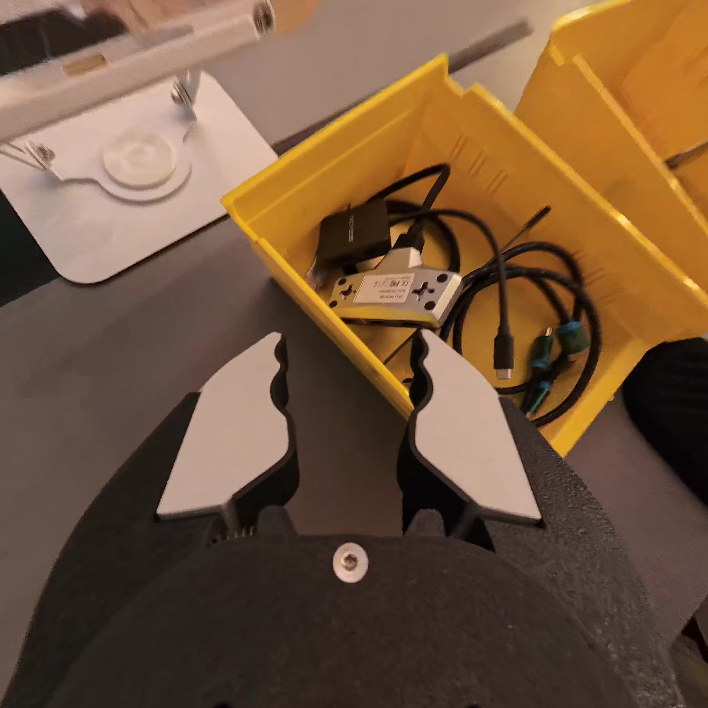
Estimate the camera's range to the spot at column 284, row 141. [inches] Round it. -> Somewhere near 12 inches.
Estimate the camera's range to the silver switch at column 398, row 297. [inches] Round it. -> Somewhere near 8 inches.
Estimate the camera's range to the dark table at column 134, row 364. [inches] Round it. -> Somewhere near 10 inches.
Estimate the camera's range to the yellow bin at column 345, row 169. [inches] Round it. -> Somewhere near 10 inches.
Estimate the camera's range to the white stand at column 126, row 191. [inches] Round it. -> Somewhere near 11 inches.
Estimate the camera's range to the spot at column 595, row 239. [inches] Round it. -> Somewhere near 9 inches.
